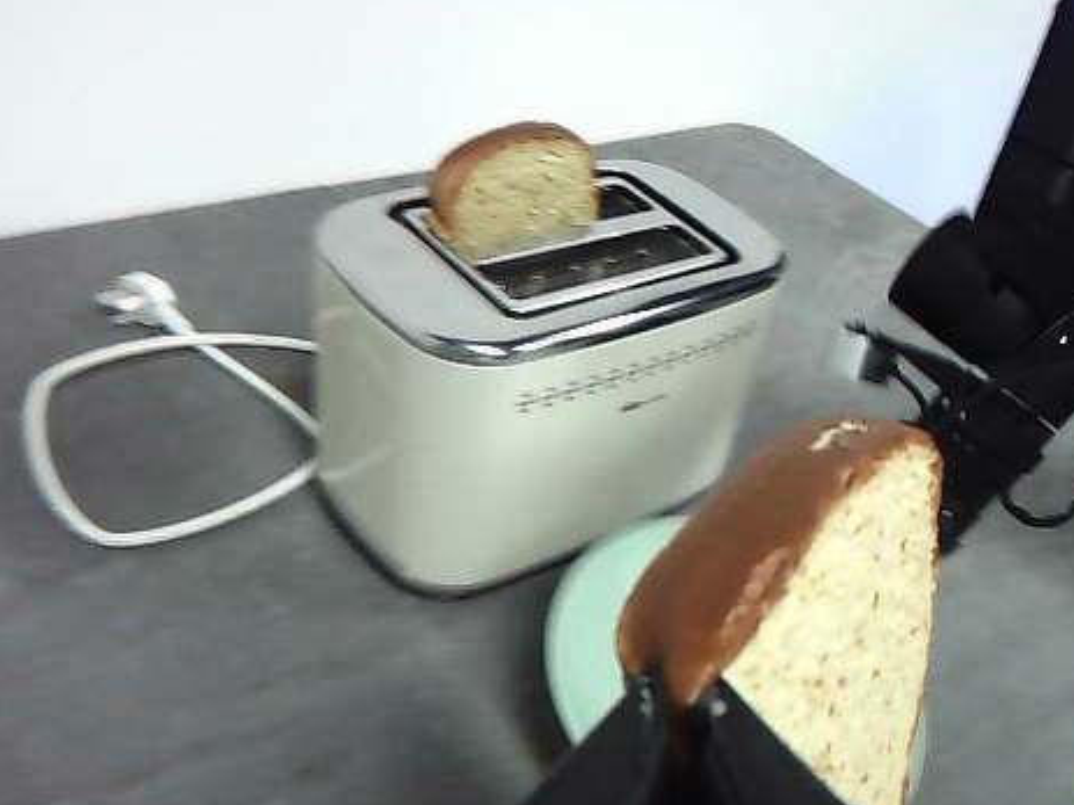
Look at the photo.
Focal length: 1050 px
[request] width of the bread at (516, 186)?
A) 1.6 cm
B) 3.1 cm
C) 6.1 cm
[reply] C) 6.1 cm
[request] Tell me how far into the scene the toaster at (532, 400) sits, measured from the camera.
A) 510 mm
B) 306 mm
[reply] A) 510 mm
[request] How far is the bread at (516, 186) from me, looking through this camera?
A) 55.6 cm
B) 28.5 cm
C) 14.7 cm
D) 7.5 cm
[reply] A) 55.6 cm
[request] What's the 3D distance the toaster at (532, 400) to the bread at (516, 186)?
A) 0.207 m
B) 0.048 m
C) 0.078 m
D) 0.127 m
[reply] D) 0.127 m
